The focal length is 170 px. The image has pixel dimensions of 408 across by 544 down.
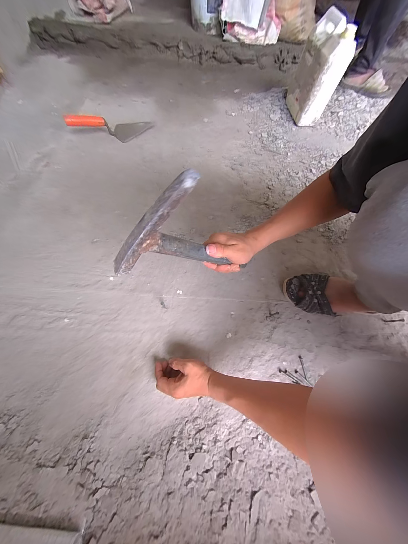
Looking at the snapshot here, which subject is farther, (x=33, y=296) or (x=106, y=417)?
(x=33, y=296)

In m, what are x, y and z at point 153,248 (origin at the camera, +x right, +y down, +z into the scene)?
(-0.063, -0.029, 0.220)

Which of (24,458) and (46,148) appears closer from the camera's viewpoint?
(24,458)

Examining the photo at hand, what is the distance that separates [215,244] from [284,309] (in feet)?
1.04

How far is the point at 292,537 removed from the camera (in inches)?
12.24

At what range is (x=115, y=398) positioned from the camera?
1.262 feet

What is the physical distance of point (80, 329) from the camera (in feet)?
1.42

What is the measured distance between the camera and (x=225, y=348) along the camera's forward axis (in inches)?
16.99

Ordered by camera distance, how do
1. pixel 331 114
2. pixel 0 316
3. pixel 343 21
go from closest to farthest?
pixel 0 316
pixel 343 21
pixel 331 114

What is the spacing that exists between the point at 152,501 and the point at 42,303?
0.49 m

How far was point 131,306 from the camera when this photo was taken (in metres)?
0.46

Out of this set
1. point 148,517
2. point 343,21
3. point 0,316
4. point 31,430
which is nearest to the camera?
point 148,517

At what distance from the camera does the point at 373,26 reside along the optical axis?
0.82 meters

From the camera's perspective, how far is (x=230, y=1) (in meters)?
0.98

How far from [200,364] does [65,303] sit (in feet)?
1.25

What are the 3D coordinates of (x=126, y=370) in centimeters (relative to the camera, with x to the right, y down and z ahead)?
(-18.1, 23.0, 40.6)

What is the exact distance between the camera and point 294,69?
98.2 cm

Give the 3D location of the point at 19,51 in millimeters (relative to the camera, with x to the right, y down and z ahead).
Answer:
(-883, -1057, 837)

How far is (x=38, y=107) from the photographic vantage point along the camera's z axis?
77.2cm

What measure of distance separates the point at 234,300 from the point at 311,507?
0.41 meters

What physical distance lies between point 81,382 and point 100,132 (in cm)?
88.7

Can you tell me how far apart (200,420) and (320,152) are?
101.5 centimetres

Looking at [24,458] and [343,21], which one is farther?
[343,21]
